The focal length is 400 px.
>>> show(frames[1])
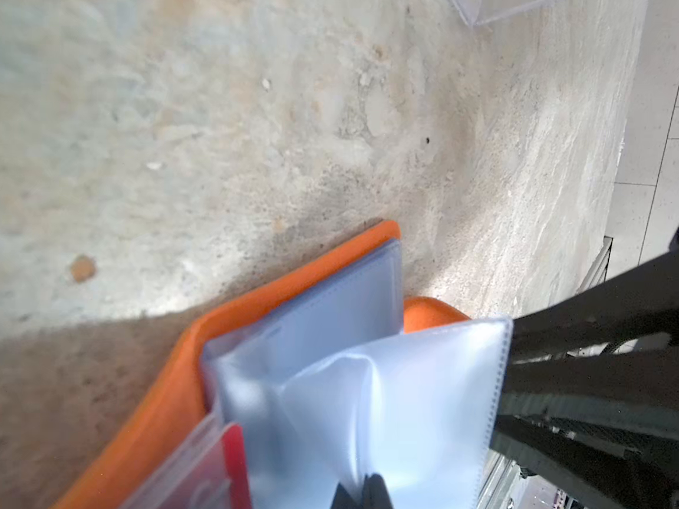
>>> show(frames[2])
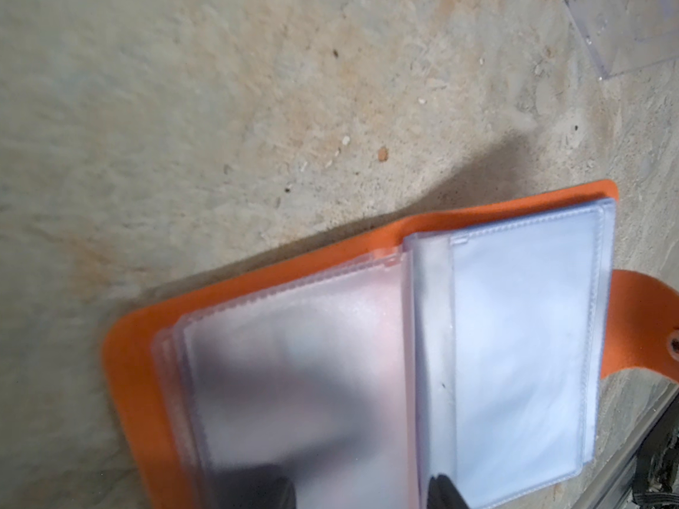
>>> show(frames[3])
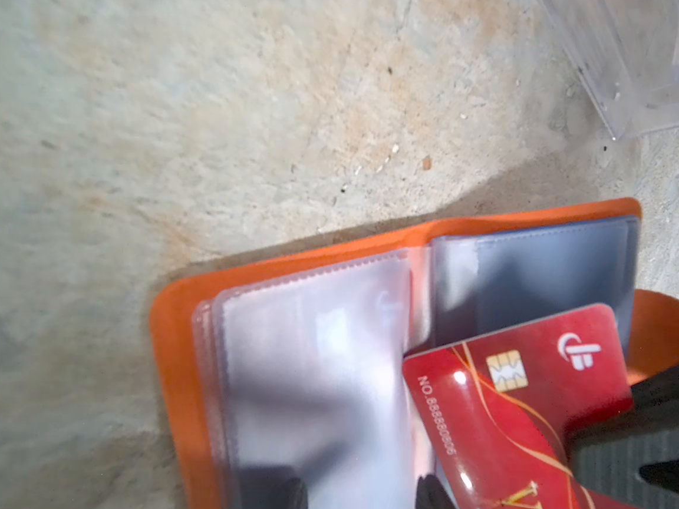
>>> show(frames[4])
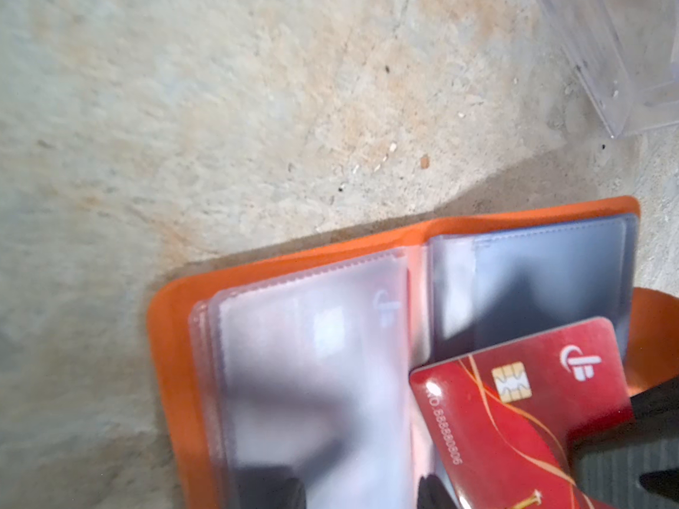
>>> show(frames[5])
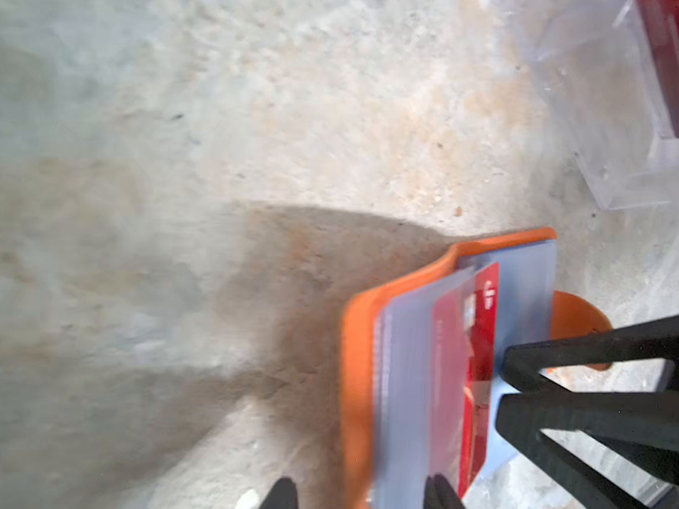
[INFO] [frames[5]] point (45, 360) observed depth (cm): 8.8
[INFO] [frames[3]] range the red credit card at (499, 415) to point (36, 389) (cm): 10.3
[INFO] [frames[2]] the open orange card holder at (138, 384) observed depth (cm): 7.4
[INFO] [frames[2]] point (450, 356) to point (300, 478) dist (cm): 4.8
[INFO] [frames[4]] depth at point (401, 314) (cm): 10.5
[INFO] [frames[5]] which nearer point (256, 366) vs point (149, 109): point (149, 109)
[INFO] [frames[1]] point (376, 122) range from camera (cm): 11.2
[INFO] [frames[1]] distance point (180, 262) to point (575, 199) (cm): 37.2
